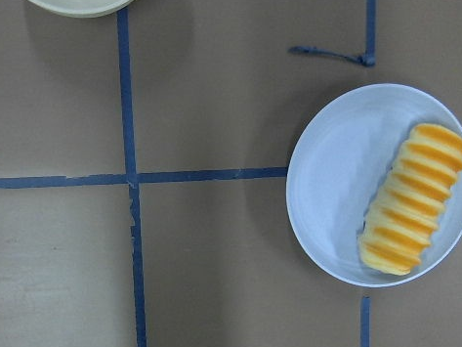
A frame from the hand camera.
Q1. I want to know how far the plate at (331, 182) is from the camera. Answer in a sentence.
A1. The plate at (331, 182) sits 18.4 in from the camera.

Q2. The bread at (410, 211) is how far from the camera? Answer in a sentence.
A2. The bread at (410, 211) lies at roughly 17.2 in from the camera.

